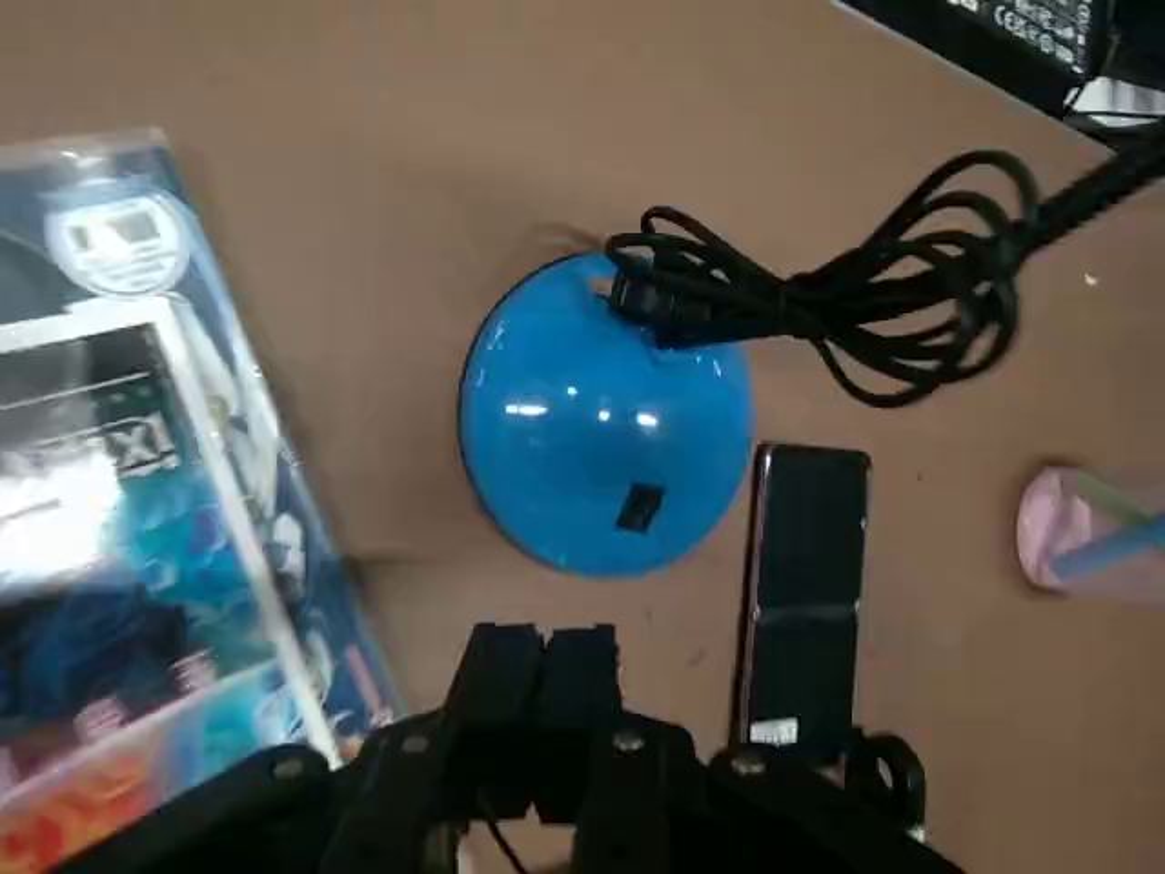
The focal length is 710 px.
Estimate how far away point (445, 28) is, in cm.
26.7
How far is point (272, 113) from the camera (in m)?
0.24
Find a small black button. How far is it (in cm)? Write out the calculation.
Position in the image: (643, 507)
Endpoints: (631, 530), (651, 485)
Span in the image = √((651 − 631)² + (530 − 485)²) = 49 px
Physical span ≈ 2.0 cm
Depth = focal length × physical span / span in the image = 710 × 2.0 / 49 = 29.0 cm
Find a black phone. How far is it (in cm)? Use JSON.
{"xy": [805, 585], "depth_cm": 35.8}
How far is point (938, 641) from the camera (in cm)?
41.8
